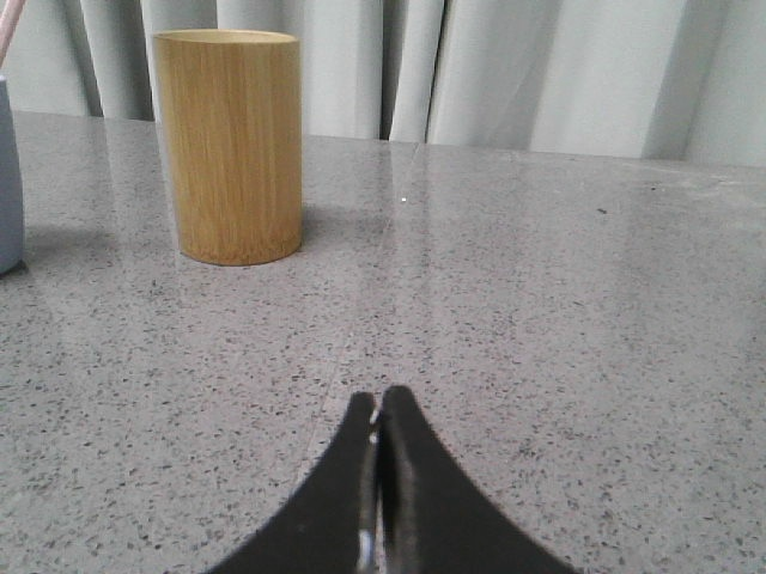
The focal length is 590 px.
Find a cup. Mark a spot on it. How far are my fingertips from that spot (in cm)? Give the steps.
Where the fingertips would meet: at (394, 434), depth ≈ 11.7 cm
Cup: at (230, 83), depth ≈ 31.1 cm
Forward = object depth − fingertip depth = 31.1 − 11.7 = 19.4 cm
Right of the fingertips ≈ -8.1 cm
Down from the fingertips ≈ -13.2 cm
Straight-line distance = √(forward² + right² + down²) = √(19.4² + (-8.1)² + (-13.2)²) = 24.8 cm
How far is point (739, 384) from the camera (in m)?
0.272
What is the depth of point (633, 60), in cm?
61.4
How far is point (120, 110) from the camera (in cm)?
71.6
